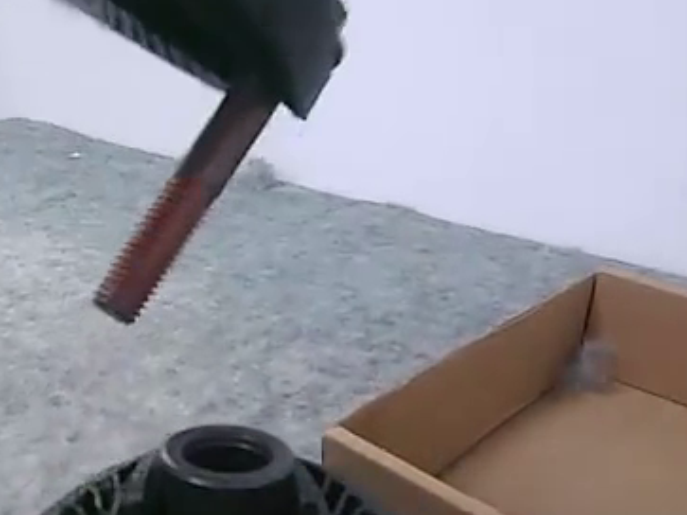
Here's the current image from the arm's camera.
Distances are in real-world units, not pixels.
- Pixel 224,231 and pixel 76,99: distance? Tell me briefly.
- Straight line: 27.7 cm.
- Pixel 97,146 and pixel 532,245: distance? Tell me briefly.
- Straight line: 35.7 cm.
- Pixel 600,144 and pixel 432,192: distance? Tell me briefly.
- Straight line: 10.4 cm.
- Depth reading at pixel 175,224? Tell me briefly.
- Roughly 15.7 cm.
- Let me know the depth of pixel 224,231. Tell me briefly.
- Looks like 48.0 cm.
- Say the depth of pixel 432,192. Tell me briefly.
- Estimated at 52.4 cm.
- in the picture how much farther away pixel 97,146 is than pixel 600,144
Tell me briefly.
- Roughly 20.2 cm.
